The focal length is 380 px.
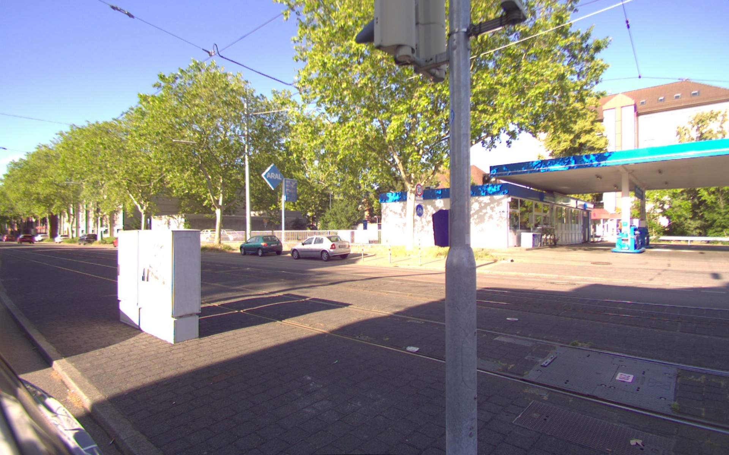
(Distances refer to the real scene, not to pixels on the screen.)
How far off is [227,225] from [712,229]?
184ft

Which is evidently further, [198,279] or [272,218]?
[272,218]

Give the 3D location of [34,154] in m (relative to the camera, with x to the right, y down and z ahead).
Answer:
(-51.47, -11.01, 60.06)

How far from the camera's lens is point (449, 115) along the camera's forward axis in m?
1.86

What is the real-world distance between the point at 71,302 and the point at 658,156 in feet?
75.0

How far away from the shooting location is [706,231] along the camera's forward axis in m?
42.0

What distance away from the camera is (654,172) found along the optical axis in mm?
22107

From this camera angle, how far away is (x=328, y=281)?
10.5 m

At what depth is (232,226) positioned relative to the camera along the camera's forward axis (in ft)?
164

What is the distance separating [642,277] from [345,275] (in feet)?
31.7

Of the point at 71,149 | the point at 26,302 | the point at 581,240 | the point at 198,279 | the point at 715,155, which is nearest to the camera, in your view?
the point at 198,279

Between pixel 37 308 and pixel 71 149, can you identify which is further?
pixel 71 149

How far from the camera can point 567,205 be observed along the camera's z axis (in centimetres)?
3326

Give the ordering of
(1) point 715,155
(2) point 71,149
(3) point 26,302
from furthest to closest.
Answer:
(2) point 71,149 → (1) point 715,155 → (3) point 26,302

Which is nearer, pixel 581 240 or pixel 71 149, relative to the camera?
pixel 581 240

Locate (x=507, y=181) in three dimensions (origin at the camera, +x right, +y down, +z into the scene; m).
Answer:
(9.81, -2.88, 25.07)

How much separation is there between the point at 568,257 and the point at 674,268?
4.44 meters

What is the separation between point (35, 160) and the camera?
59212mm

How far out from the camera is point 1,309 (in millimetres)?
7518

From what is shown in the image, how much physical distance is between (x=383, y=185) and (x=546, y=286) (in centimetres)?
6077

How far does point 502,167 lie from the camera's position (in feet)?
74.6

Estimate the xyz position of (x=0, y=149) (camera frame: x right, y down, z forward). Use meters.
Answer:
(-18.17, -3.79, 19.19)

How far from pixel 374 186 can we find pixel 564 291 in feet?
204
